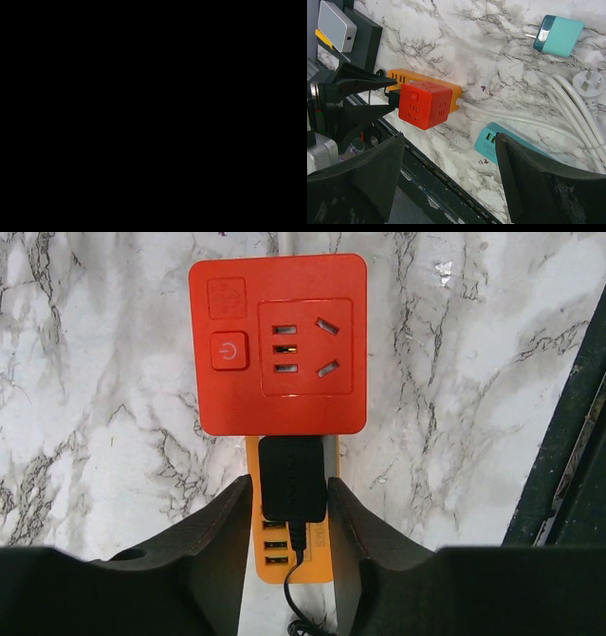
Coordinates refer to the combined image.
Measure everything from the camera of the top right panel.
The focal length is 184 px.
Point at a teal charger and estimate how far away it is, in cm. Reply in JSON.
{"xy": [559, 33], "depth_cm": 21.5}
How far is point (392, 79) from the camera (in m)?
0.292
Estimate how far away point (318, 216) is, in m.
0.060
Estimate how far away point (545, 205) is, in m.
0.065
